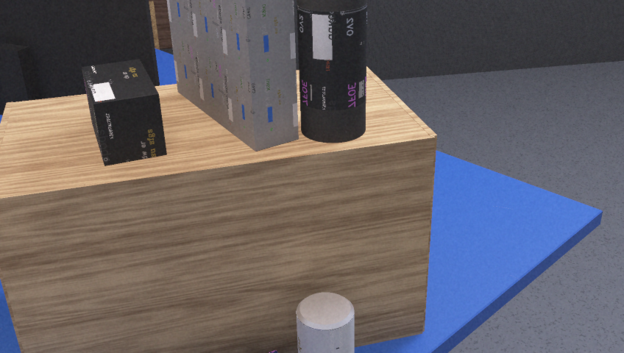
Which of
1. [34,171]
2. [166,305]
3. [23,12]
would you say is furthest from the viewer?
[23,12]

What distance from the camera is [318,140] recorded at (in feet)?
2.659

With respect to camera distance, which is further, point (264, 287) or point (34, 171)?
point (264, 287)

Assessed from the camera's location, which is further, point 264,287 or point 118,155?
point 264,287

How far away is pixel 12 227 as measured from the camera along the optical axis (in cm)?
73.0

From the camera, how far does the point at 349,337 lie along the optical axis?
80.6 centimetres

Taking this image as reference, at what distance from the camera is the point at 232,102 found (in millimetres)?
809

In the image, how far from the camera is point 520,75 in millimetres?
4018

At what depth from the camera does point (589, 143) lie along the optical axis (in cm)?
322.5

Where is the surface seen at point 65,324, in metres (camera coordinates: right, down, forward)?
(-0.276, 0.166, 0.799)

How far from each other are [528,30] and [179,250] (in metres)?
3.604

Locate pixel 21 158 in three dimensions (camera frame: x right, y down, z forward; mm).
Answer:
(-322, -20, 791)

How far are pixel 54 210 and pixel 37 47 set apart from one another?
1.768 ft

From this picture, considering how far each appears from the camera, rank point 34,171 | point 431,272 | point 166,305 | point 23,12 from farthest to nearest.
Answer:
point 23,12
point 431,272
point 166,305
point 34,171

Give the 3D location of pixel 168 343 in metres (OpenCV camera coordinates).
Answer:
(-0.170, 0.199, 0.848)

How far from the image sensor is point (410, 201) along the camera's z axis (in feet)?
2.775

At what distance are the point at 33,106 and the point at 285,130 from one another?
1.169ft

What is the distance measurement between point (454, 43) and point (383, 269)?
10.763 ft

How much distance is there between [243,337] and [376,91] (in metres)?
0.360

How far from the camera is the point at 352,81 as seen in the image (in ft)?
2.554

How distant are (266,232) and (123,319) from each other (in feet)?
0.630

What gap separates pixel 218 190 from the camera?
0.773 meters
